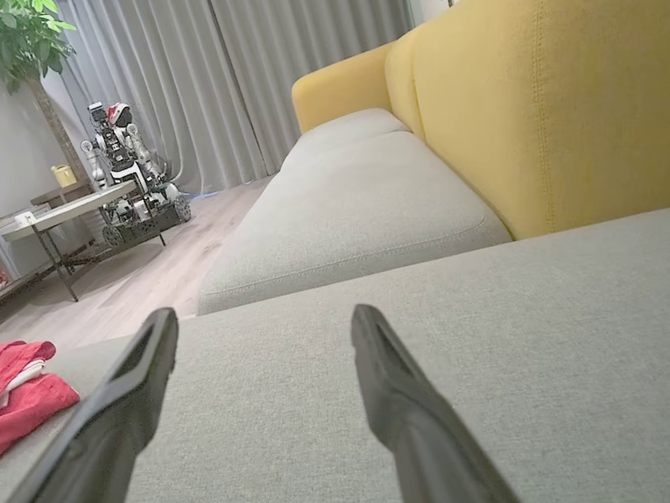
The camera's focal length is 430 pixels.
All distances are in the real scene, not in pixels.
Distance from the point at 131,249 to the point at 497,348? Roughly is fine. Estimated: 2610 mm.
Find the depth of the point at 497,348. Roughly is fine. Close to 343 mm.
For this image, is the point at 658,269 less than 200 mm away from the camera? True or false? false
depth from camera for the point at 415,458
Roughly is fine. It's about 75 mm away.
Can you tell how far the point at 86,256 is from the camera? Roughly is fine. 2480 mm from the camera.
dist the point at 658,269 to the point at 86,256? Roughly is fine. It's about 2756 mm.
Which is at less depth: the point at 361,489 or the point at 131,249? The point at 361,489.
